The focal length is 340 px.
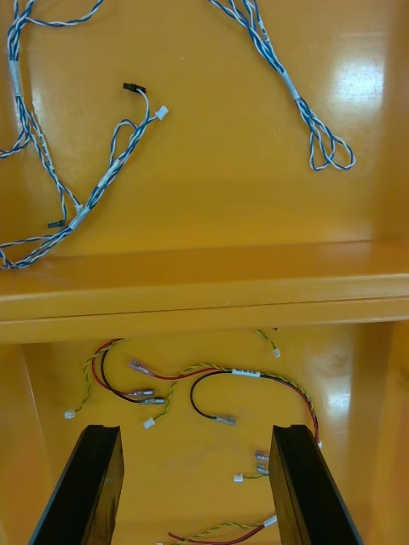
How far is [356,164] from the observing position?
0.762ft

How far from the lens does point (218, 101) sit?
0.716ft

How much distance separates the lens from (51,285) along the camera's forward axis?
19.8cm

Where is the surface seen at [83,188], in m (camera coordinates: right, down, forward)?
(-0.079, -0.058, 0.232)

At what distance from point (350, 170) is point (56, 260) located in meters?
0.217

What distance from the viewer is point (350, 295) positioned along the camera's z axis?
7.65 inches

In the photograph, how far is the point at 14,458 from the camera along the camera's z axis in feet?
0.821

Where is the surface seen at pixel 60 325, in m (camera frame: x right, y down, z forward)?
(-0.079, 0.031, 0.195)

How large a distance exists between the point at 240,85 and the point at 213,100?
0.064ft

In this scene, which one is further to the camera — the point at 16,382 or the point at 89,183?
the point at 16,382

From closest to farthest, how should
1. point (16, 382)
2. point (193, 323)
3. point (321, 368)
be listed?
point (193, 323), point (16, 382), point (321, 368)

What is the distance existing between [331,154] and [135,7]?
0.510 feet

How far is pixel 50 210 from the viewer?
236mm

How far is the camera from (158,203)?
236mm

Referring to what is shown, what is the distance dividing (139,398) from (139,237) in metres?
0.138

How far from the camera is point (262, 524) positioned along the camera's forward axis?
0.326 metres

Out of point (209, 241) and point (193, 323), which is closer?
point (193, 323)
